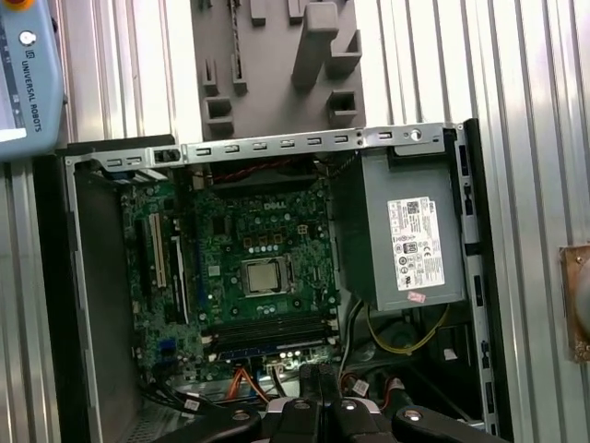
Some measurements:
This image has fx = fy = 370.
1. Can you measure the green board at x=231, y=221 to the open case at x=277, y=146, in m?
Somewhere around 0.175 meters.
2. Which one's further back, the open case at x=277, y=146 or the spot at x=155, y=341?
That's the spot at x=155, y=341.
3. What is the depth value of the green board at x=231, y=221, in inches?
Approximately 17.5 inches.
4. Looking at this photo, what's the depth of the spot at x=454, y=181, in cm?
The spot at x=454, y=181 sits about 31.6 centimeters away.
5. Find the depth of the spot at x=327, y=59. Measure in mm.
That's 444 millimeters.
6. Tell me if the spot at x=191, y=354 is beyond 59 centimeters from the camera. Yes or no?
No.
